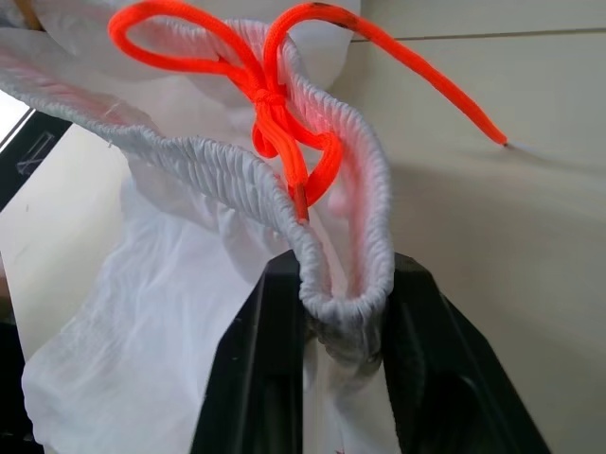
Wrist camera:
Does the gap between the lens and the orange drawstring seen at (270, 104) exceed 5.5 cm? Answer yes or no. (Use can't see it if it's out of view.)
Yes.
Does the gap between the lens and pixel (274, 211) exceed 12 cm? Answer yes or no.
No.
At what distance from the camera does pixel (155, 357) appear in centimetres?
Looks like 21.4 cm.
